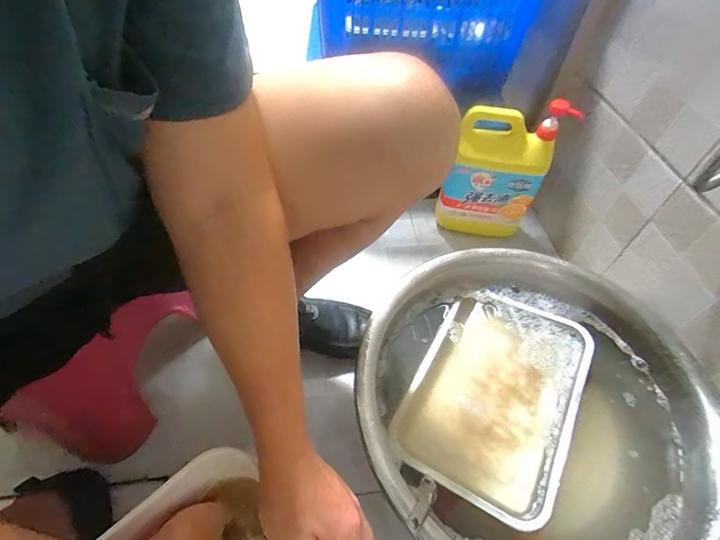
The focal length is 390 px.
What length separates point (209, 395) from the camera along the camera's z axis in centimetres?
62.2

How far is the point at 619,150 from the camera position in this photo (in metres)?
0.697

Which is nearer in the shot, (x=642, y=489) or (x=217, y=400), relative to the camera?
(x=642, y=489)

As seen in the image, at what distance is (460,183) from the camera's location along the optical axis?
76.9cm

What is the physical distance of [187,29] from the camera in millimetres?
227

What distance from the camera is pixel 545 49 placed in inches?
32.45

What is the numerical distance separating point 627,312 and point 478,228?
0.327m

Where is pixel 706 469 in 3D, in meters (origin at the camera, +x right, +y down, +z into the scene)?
(0.413, 0.238, 0.464)

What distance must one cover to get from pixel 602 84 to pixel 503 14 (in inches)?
9.83

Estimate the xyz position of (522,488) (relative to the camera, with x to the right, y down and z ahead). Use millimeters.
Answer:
(202, 273, 486)

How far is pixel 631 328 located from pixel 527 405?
7.99 inches

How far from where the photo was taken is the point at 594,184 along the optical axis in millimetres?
708

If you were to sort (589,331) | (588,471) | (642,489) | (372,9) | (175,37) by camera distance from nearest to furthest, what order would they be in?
(175,37)
(642,489)
(588,471)
(589,331)
(372,9)

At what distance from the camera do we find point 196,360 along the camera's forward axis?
2.088 ft

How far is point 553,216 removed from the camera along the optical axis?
2.818 feet

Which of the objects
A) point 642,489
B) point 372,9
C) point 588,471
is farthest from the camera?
point 372,9

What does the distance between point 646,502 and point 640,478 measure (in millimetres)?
26

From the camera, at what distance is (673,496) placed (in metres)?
0.472

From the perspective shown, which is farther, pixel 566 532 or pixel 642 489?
pixel 566 532

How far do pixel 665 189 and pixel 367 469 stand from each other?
642 mm

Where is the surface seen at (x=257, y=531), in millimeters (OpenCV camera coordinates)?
(-108, 276, 411)

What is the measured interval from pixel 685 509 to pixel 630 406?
0.125 metres

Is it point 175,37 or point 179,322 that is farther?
point 179,322
